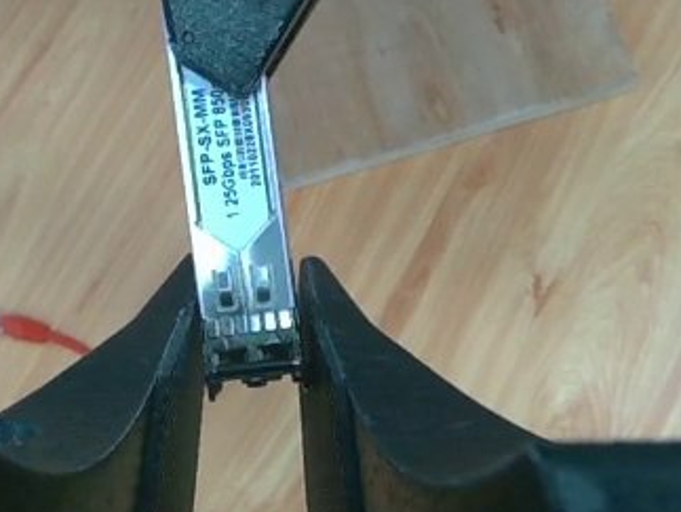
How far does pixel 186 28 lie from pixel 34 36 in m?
0.526

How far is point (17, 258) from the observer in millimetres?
525

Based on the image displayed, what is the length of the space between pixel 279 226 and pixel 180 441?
1.40 inches

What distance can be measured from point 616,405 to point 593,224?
95mm

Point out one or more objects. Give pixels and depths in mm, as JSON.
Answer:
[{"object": "silver labelled module", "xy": [235, 192], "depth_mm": 117}, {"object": "plug", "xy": [34, 333], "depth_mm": 503}]

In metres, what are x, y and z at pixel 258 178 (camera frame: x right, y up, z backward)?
(-0.012, 0.011, -0.117)

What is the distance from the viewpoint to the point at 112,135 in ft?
1.758

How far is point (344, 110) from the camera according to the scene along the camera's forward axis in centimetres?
49.3

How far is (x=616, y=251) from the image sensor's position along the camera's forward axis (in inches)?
17.75

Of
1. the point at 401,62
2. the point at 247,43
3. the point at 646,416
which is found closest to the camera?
the point at 247,43

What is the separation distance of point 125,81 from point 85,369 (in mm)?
485

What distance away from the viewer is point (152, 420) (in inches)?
3.27

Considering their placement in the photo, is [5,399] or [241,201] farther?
[5,399]

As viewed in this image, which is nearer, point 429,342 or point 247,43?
point 247,43

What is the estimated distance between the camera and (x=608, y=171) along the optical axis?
46.4 cm

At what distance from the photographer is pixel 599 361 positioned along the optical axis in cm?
43.8

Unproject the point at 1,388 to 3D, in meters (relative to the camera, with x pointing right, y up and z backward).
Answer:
(-0.211, -0.082, -0.501)

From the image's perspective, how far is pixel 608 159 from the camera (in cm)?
46.6
